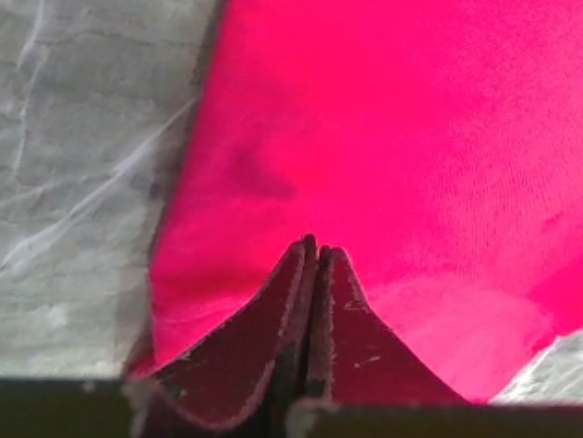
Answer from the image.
What's the distance to the surface at (x=177, y=54) from the camera position? Tell me briefly.

The depth at the surface at (x=177, y=54) is 5.3 inches.

Please tell me whether the surface at (x=231, y=49) or the cloth near (x=539, y=21) is farther from the camera. Answer in a sentence.

Of the surface at (x=231, y=49) and the cloth near (x=539, y=21), the more distant from the viewpoint is the cloth near (x=539, y=21).

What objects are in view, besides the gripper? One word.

Cloth

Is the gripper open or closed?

The gripper looks closed, with its fingertips together.

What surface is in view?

A grey, marble-look surface with white veins

